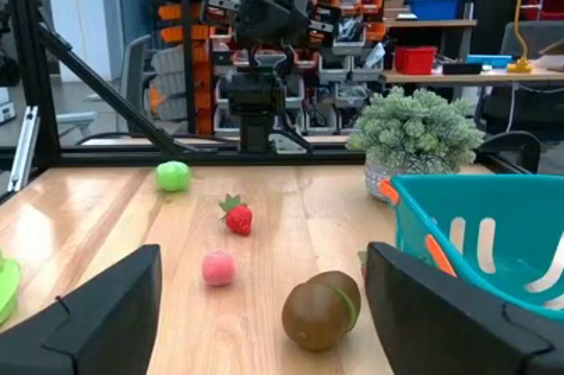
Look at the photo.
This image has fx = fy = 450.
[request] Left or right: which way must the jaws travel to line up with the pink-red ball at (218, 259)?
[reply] left
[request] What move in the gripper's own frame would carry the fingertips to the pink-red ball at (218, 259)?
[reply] 10 mm left, 151 mm down, 263 mm forward
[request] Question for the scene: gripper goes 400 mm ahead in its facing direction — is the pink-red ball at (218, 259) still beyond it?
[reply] no
